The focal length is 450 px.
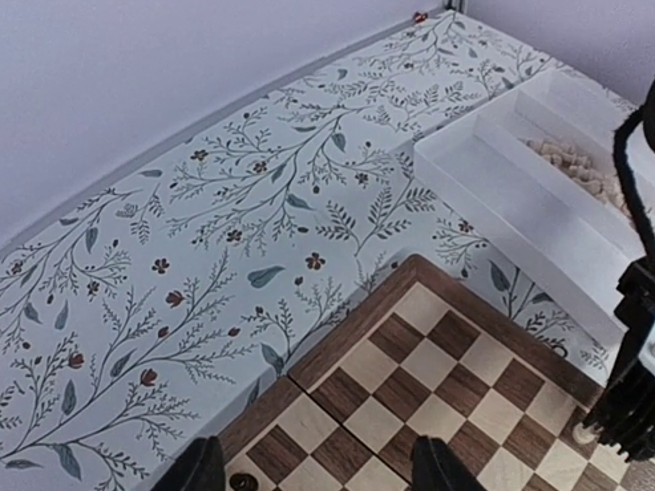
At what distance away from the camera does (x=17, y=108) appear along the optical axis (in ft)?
1.185

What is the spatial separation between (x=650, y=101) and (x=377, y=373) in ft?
0.779

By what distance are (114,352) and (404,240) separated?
27.1 centimetres

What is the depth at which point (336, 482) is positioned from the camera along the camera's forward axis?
263 mm

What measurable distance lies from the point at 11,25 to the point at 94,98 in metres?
0.126

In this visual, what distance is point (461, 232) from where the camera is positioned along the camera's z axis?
40.3 centimetres

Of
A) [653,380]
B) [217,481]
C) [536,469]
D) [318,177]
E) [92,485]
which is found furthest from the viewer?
[318,177]

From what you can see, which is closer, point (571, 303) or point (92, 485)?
point (92, 485)

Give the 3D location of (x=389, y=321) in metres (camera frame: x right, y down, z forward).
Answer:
(0.046, 0.056, 0.329)

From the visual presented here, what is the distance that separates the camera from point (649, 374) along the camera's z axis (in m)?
0.142

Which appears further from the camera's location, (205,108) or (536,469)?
(205,108)

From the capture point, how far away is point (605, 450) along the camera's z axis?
0.257 m

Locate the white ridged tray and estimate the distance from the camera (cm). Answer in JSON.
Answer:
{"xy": [520, 202], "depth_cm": 41.8}

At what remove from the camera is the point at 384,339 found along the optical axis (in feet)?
1.052

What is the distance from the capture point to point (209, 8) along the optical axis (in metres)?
0.444

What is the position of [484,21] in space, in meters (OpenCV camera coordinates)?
(0.278, -0.390, 0.697)

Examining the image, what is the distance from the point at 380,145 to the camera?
47.5 cm

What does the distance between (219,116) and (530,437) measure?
0.467 m
